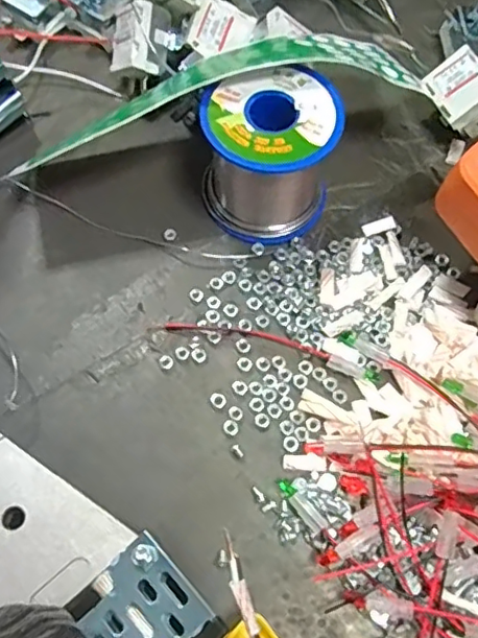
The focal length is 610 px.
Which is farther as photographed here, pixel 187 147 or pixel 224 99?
pixel 187 147

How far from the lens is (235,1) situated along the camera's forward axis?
0.361 m

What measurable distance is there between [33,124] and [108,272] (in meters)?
0.108

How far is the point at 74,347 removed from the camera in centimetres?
29.9

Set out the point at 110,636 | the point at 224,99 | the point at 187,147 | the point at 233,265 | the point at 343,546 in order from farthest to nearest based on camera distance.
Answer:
the point at 187,147 → the point at 233,265 → the point at 224,99 → the point at 343,546 → the point at 110,636

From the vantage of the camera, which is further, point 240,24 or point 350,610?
point 240,24

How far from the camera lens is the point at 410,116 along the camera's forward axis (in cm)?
37.0

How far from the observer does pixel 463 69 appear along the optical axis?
33.8cm

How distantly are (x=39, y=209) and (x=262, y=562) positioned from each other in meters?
0.215

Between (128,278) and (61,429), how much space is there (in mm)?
84

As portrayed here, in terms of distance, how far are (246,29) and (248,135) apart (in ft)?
0.372

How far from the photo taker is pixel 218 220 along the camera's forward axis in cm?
33.3

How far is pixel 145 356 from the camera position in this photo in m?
0.296

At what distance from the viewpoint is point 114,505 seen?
0.268 m

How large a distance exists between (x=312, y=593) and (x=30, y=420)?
14.7 cm

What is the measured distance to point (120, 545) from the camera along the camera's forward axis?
0.242 meters

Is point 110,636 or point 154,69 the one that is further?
point 154,69

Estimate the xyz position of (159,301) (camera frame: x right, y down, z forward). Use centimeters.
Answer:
(-4.1, -0.9, 31.1)

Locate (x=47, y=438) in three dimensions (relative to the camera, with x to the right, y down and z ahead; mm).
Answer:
(-87, 54, 278)

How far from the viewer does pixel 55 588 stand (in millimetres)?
235

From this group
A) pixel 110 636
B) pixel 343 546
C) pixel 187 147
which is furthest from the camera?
pixel 187 147

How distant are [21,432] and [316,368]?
0.462 feet

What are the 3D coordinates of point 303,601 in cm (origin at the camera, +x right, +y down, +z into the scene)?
(2.7, 11.9, 25.5)
